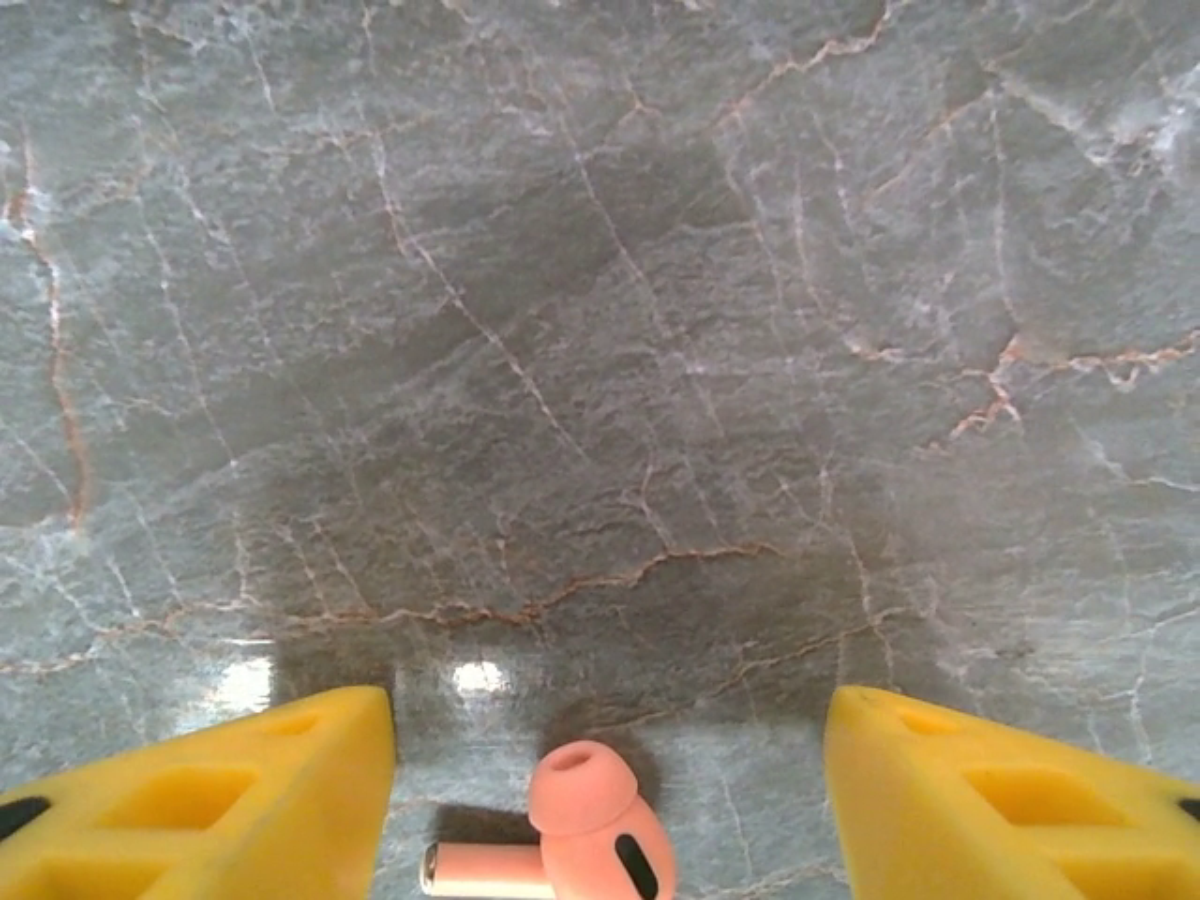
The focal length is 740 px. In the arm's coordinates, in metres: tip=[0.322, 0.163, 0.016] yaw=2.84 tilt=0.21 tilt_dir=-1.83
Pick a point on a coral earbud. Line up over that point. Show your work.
Coral earbud: pixel (606, 844)
Going straight down, the gripper lands at: (610, 719)
Offset right in the image ≈ 0.000 m
Offset up in the image ≈ -0.010 m
Image right, in the arm's axes = (cos(yaw), sin(yaw)) = (cos(2.84), sin(2.84)) = (-0.955, 0.297)
Image up, in the arm's axes = (-sin(yaw), cos(yaw)) = (-0.297, -0.955)
Move = offset right · image right + offset up · image up = 0.000 · (-0.955, 0.297) + (-0.010) · (-0.297, -0.955) = (0.003, 0.010) m
Goal = tip + move = (0.322, 0.163) + (0.003, 0.010) = (0.325, 0.173) m
Length of the move = √(0.003² + 0.010²) = 0.010 m
Already lined up (within 0.02 m)? 0.010 < 0.02, so yes
